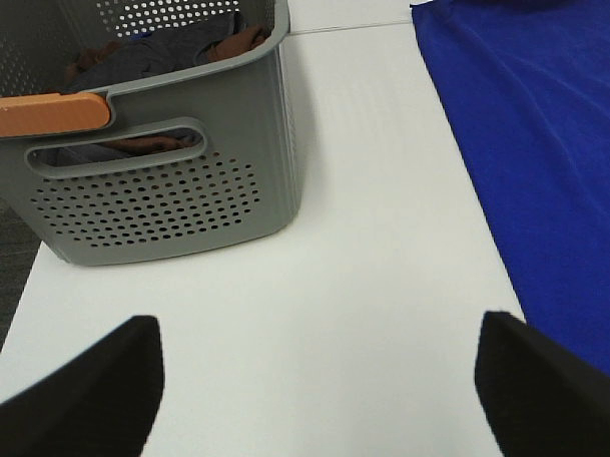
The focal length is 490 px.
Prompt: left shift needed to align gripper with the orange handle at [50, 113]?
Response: yes

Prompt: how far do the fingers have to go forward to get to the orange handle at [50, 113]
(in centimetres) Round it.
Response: about 21 cm

